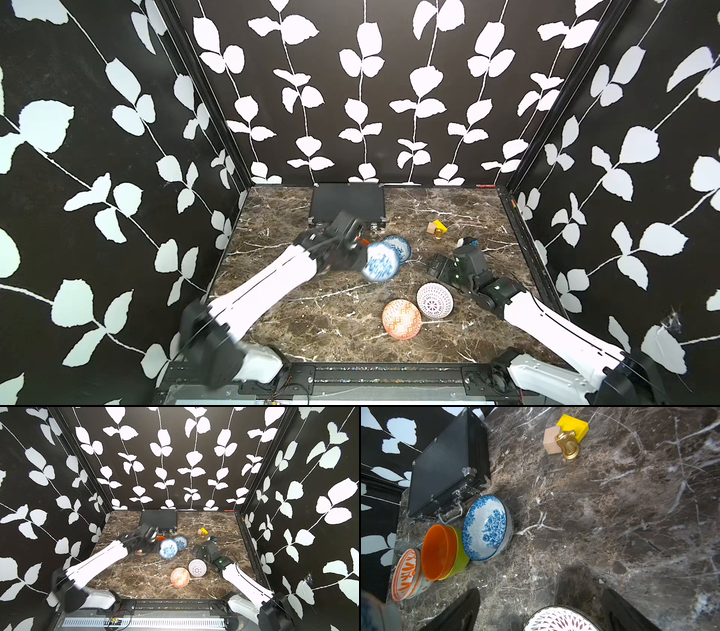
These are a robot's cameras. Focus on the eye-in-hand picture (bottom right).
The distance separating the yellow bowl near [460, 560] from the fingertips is 24.2 cm.
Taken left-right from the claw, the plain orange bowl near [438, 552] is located 24.0 cm to the left.
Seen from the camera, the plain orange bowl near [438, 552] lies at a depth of 29.9 cm.
